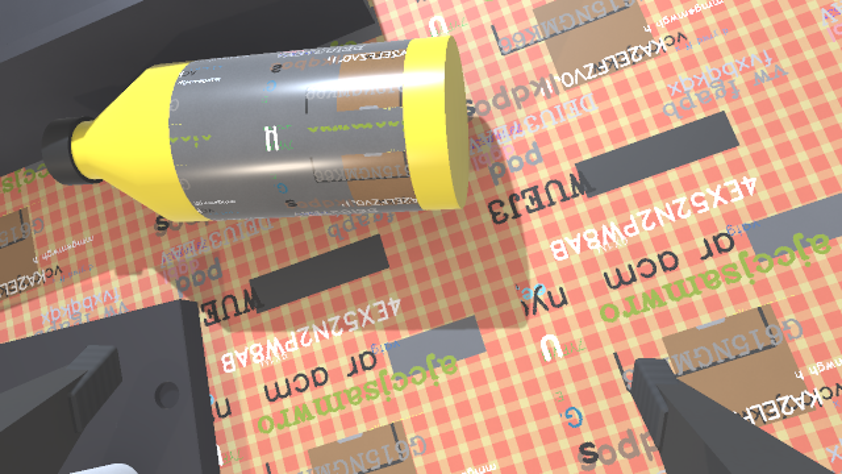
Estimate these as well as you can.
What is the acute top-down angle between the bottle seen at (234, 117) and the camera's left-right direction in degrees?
0 degrees
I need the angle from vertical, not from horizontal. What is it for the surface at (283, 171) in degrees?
47 degrees
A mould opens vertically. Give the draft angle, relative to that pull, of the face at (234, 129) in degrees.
77 degrees
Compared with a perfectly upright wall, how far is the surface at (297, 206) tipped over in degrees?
13 degrees
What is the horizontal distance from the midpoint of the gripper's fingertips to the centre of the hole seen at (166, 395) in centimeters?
14 cm
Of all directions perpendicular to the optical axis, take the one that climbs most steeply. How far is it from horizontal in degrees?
16 degrees
